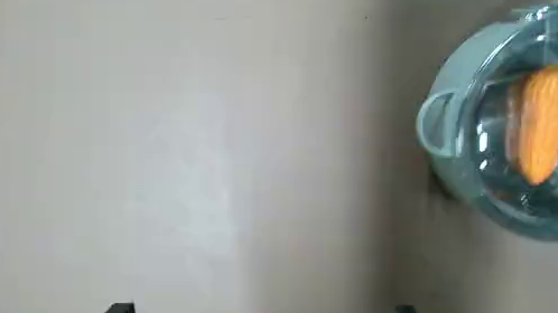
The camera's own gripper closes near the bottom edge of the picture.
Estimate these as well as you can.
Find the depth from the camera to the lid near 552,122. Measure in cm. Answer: 47 cm
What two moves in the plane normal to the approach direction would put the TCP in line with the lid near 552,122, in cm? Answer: 29 cm to the right, 6 cm up
